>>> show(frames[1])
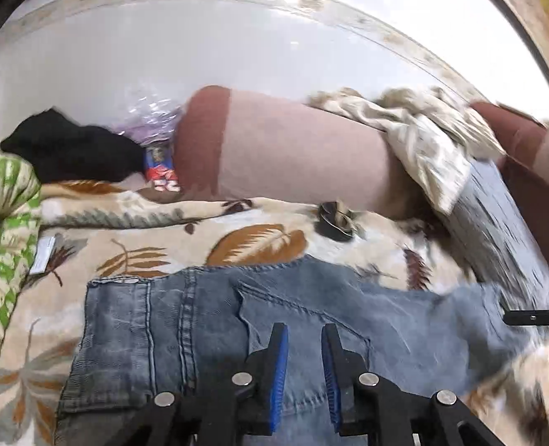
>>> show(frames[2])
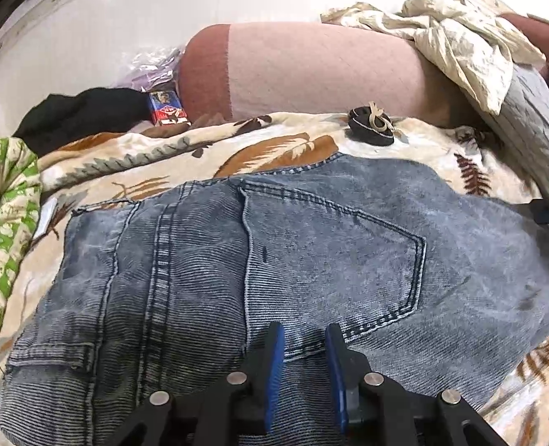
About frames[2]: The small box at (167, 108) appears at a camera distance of 422 millimeters.
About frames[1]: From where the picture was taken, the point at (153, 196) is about 391 millimeters away.
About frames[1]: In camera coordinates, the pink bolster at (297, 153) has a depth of 510 millimeters.
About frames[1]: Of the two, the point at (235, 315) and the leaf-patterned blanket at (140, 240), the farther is the leaf-patterned blanket at (140, 240).
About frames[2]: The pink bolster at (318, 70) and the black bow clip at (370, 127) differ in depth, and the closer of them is the black bow clip.
